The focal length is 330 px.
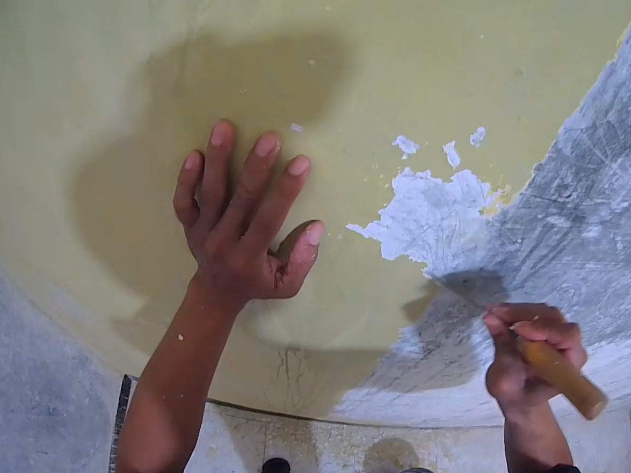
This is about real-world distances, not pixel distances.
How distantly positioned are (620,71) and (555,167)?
0.260ft

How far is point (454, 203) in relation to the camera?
209 millimetres

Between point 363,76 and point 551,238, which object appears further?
point 551,238

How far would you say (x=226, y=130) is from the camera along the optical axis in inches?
7.33

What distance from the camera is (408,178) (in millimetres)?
201

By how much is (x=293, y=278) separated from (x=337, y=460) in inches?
50.86

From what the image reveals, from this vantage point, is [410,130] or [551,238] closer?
[410,130]

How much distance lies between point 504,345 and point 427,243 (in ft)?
0.334

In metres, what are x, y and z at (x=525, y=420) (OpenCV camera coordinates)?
(0.185, 0.170, 0.220)

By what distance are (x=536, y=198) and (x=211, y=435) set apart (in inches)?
57.08

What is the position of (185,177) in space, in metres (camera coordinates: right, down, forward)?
(-0.091, -0.040, 0.214)

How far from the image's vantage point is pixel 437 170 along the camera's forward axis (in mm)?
191

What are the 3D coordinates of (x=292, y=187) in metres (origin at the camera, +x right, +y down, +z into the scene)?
(-0.014, -0.030, 0.201)

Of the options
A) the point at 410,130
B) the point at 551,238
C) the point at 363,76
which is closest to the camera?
the point at 363,76

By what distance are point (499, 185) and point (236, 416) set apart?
1.407m

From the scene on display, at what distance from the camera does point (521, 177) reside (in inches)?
7.00

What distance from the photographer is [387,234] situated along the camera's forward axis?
0.814 feet

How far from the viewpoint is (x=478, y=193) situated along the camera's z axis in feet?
0.650

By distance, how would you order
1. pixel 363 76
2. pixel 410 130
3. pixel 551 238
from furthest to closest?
pixel 551 238
pixel 410 130
pixel 363 76

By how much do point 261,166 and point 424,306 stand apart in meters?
0.229

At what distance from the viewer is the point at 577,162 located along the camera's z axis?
15.6cm

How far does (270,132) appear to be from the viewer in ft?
0.611

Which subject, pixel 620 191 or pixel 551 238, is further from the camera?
pixel 551 238
